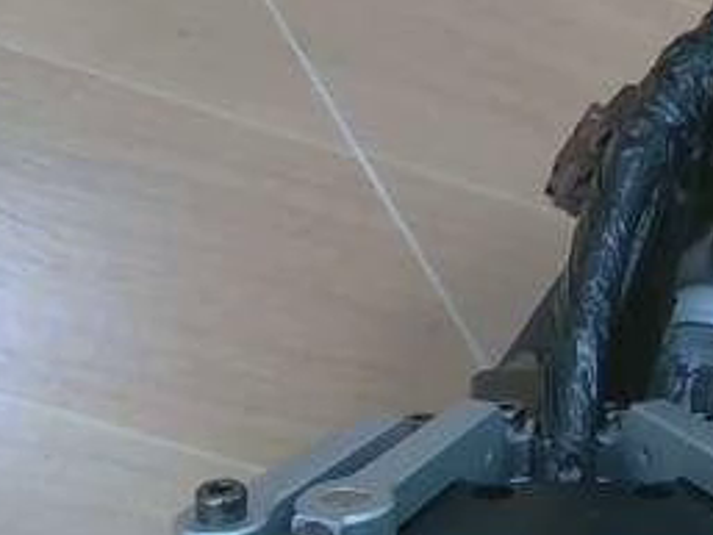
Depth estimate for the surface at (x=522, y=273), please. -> 47.2 centimeters
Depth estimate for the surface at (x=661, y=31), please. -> 52.6 centimeters
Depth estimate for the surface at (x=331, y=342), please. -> 45.2 centimeters
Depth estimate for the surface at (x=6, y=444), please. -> 42.5 centimeters
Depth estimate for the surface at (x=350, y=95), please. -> 48.9 centimeters
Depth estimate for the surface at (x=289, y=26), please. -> 49.7 centimeters
